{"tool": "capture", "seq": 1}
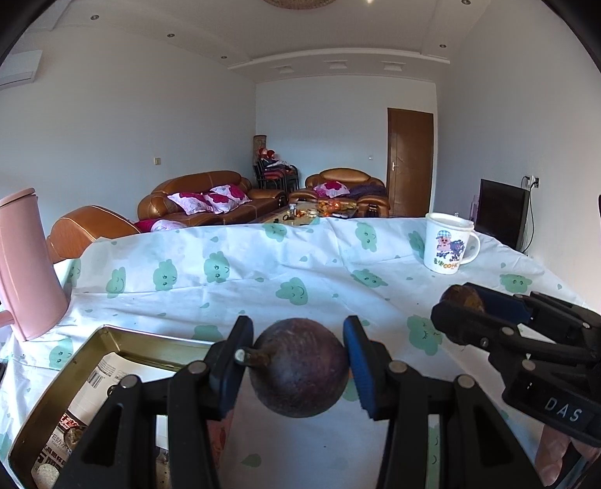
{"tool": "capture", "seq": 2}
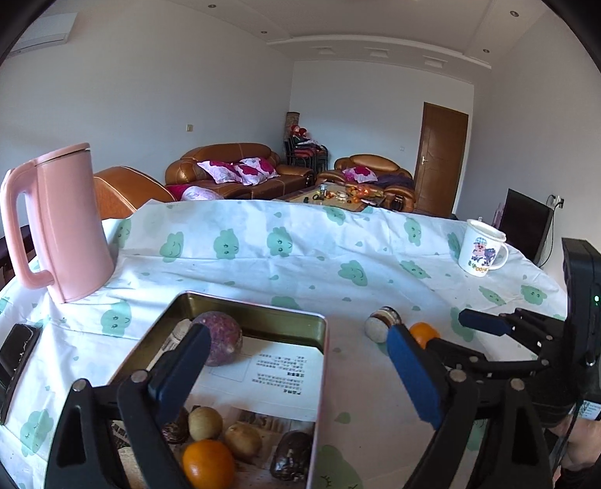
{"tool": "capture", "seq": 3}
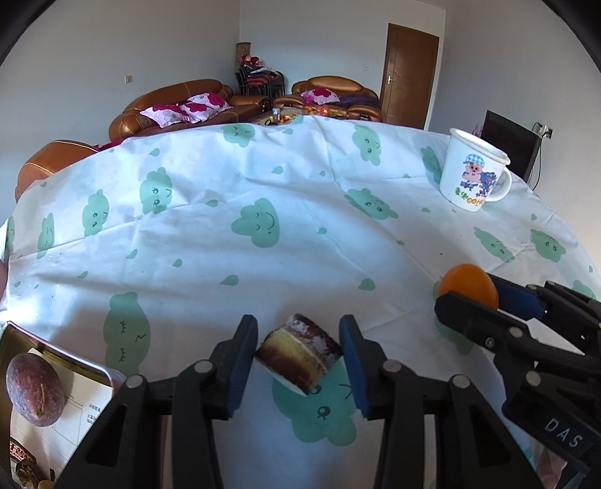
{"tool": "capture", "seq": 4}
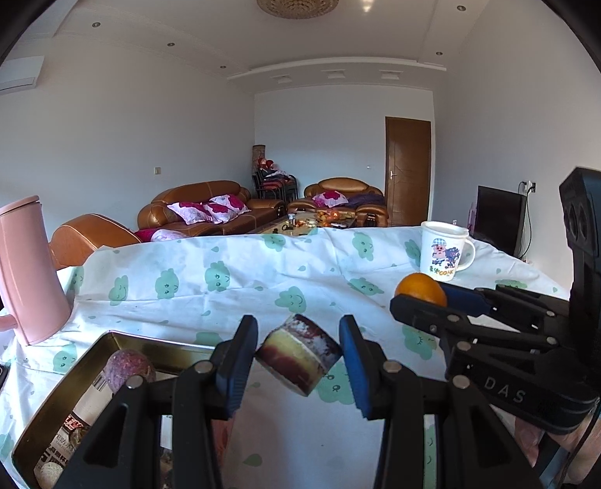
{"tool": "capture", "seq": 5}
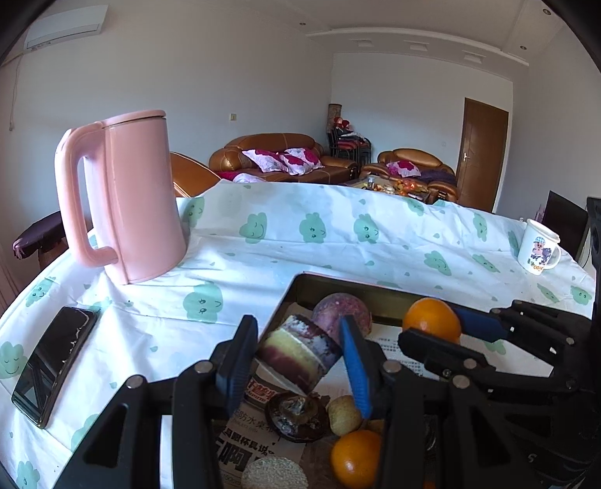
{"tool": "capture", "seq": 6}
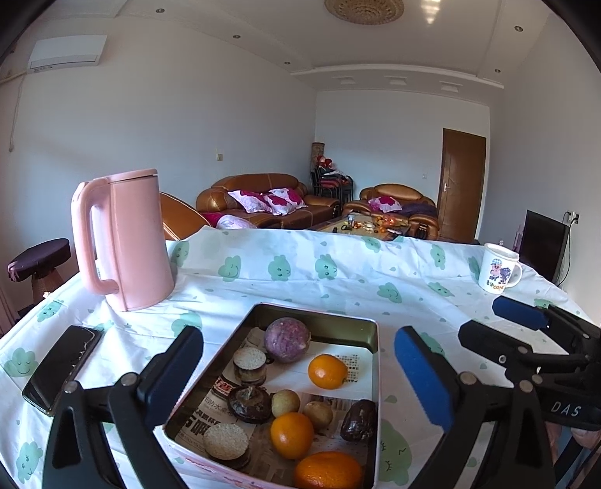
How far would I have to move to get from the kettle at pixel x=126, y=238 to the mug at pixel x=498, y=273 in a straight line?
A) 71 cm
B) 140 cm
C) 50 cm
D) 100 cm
A
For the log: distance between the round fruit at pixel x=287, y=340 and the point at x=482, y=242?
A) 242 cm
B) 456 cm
B
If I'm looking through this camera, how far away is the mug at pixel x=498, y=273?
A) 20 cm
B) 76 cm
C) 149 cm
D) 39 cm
D
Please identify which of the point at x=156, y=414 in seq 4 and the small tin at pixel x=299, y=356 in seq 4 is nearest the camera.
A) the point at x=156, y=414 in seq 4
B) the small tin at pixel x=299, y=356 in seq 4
A
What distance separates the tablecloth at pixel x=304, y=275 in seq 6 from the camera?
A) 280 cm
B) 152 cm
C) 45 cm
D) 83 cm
C
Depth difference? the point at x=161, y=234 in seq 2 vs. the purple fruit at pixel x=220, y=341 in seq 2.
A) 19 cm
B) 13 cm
A
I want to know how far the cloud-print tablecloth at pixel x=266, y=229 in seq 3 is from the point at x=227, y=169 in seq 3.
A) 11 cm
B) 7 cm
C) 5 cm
A
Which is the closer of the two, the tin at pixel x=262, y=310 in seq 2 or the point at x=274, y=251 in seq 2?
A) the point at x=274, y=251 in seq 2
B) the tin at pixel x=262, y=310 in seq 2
B
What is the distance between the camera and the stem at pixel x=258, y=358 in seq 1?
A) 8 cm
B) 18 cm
A
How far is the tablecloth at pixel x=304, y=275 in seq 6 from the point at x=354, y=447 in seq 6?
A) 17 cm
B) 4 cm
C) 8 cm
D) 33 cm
D
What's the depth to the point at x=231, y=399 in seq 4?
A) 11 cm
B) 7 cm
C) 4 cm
B
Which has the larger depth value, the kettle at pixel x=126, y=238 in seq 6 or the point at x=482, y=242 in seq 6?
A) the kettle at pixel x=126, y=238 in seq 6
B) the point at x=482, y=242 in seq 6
B
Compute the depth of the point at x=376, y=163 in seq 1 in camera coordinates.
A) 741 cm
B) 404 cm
B
